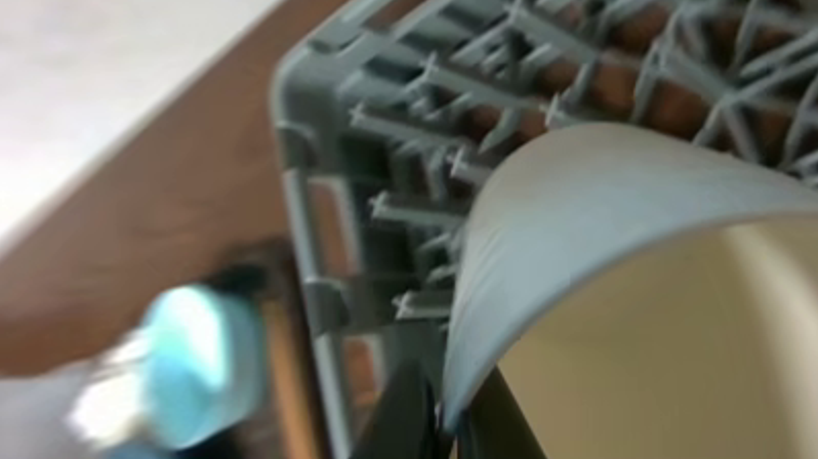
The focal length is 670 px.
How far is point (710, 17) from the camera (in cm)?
32.2
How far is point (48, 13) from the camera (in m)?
0.518
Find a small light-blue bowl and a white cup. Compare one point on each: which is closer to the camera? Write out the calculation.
Small light-blue bowl: at (203, 367), depth ≈ 52.8 cm
White cup: at (665, 357), depth ≈ 14.7 cm
Comparison: 14.7 < 52.8
Answer: white cup
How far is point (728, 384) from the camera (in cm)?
14.0
